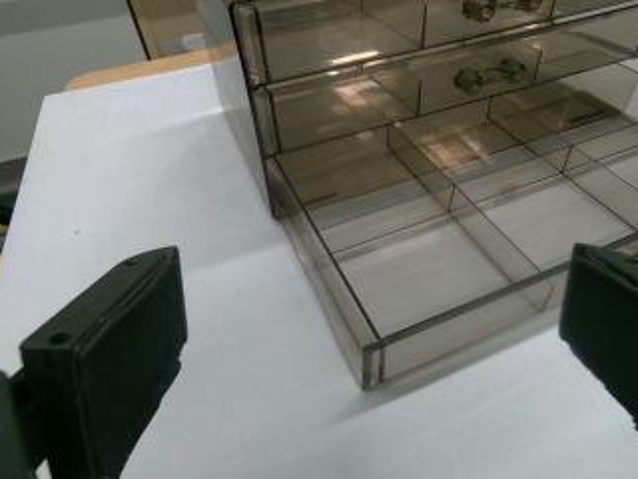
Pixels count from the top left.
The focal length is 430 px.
farther from lens, point (415, 142) or point (290, 392): point (415, 142)
point (244, 284) depth value: 0.196 meters
point (212, 430) distance from lens: 0.151 meters
point (625, 40) depth (from camera): 0.234 meters
estimated depth of point (471, 52): 0.202 meters
distance from camera to point (102, 314): 0.062 meters
distance between point (415, 142) and point (625, 40): 0.133 meters
